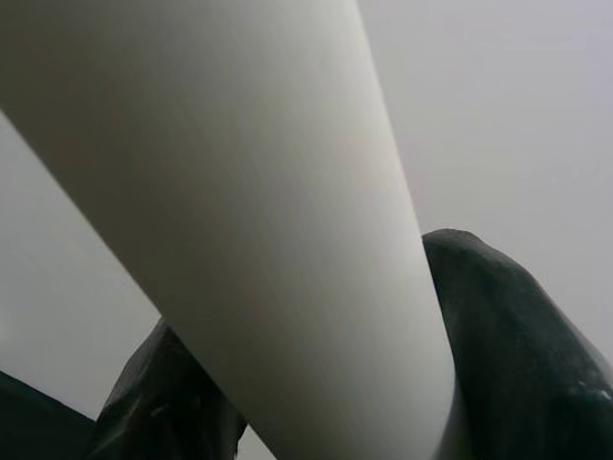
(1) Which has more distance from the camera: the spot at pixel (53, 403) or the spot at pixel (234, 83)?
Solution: The spot at pixel (53, 403).
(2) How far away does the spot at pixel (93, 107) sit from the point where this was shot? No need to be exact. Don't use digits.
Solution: Forty-seven millimetres.
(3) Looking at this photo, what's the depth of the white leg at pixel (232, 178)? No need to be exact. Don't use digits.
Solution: Fifty-two millimetres.
